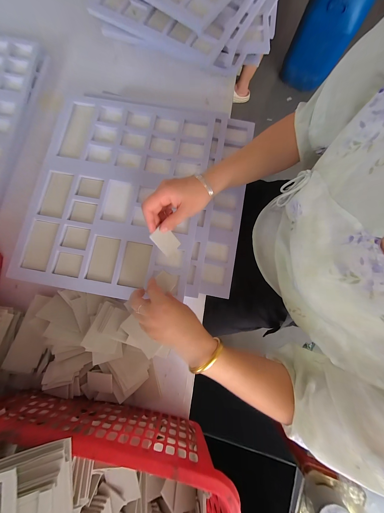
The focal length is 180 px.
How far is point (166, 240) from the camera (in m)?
0.327
